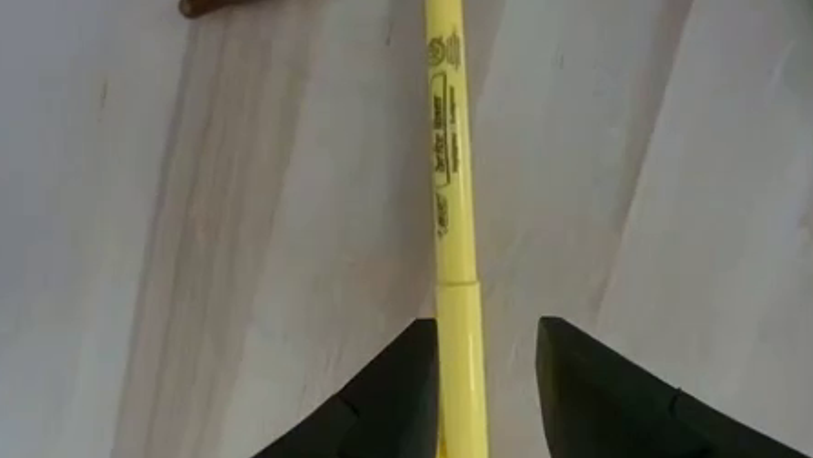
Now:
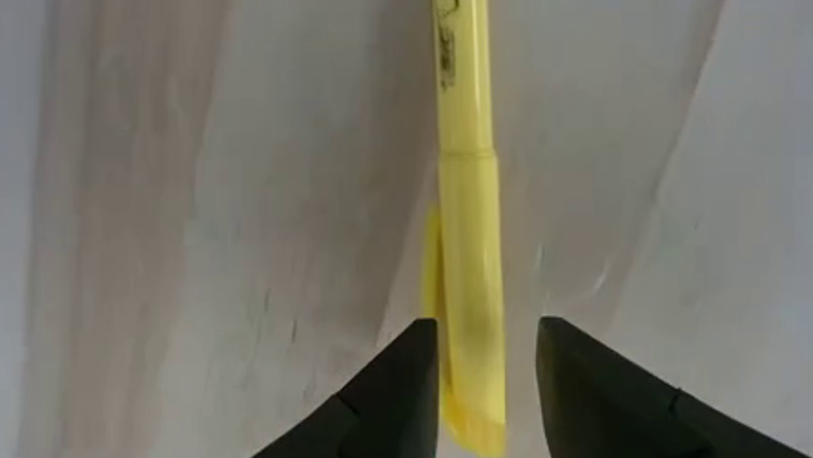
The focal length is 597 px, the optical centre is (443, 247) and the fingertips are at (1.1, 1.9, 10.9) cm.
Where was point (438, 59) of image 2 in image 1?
[436, 218]
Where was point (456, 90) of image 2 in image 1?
[449, 236]
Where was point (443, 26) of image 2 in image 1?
[439, 194]
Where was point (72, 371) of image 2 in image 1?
[150, 435]
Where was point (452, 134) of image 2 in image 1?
[446, 267]
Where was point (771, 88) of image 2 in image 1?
[682, 223]
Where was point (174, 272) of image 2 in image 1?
[236, 362]
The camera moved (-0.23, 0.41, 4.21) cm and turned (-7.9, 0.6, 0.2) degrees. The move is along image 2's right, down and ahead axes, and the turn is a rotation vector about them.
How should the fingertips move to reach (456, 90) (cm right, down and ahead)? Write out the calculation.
In image 1: (449, 236)
Lens distortion: small
With the camera's turn undone = (449, 236) rotated by (7.9, -0.6, -0.2) degrees = (443, 153)
Parallax in y = 153 − 90 = 63 px
Pixels from centre = 153 − 247 = -94 px
Depth = (focal length × move down − pixels from centre × move ahead) ÷ parallax = (597 × 0.41 − (-94) × 4.21) ÷ 63 = (244.77 − (-395.74)) ÷ 63 = 640.51 ÷ 63 = 10.2 cm
Right of the camera = (x − centre x) × depth ÷ focal length = (456 − 443) × 10.2 ÷ 597 = 0.2 cm
Down from the camera = (y − centre y) × depth ÷ focal length = (90 − 247) × 10.2 ÷ 597 = -2.7 cm
Offset = (right, down, depth) − fingertips = (0.2, -2.7, 10.2) − (1.1, 1.9, 10.9) = (-0.9, -4.6, -0.7) cm
Would the fingertips close on that exact spot? no
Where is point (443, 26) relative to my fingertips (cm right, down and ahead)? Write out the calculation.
In image 1: (439, 194)
Lens distortion: small
With the camera's turn undone = (439, 194) rotated by (7.9, -0.6, -0.2) degrees = (432, 109)
Parallax in y = 109 − 26 = 83 px
Pixels from centre = 109 − 247 = -138 px
Depth = (focal length × move down − pixels from centre × move ahead) ÷ parallax = (597 × 0.41 − (-138) × 4.21) ÷ 83 = (244.77 − (-580.98)) ÷ 83 = 825.75 ÷ 83 = 9.9 cm
Right of the camera = (x − centre x) × depth ÷ focal length = (443 − 443) × 9.9 ÷ 597 = 0.0 cm
Down from the camera = (y − centre y) × depth ÷ focal length = (26 − 247) × 9.9 ÷ 597 = -3.7 cm
Offset = (right, down, depth) − fingertips = (0.0, -3.7, 9.9) − (1.1, 1.9, 10.9) = (-1.1, -5.6, -1.0) cm
Would the fingertips close on that exact spot? no
